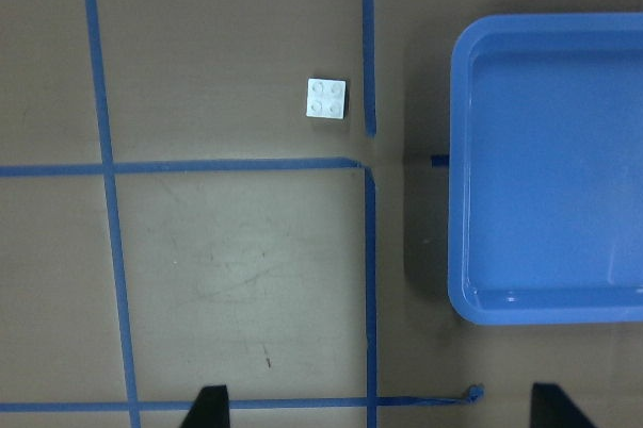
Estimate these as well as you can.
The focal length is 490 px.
**Along the direction of approach, how far does the blue tray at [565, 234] lie ahead of the tips?
[A] 57 cm
[B] 17 cm
[C] 31 cm**
C

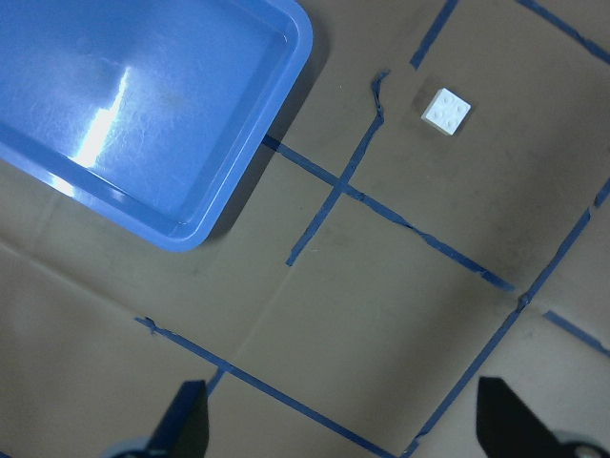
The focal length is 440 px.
**Along the direction of approach, how far does the blue tray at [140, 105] lie ahead of the tips?
[A] 57 cm
[B] 30 cm**
B

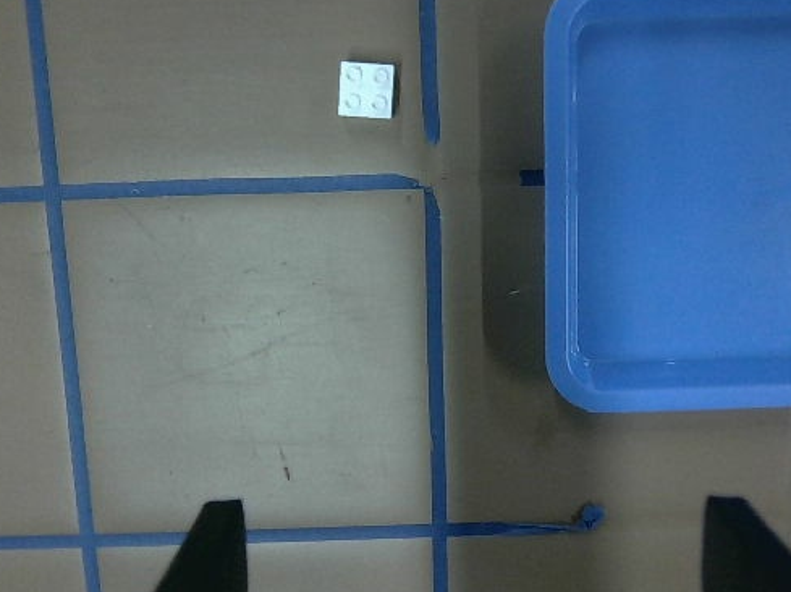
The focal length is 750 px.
**Along the direction of approach, how far does the blue tray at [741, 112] lie ahead of the tips?
[A] 32 cm
[B] 47 cm
[C] 22 cm**
A

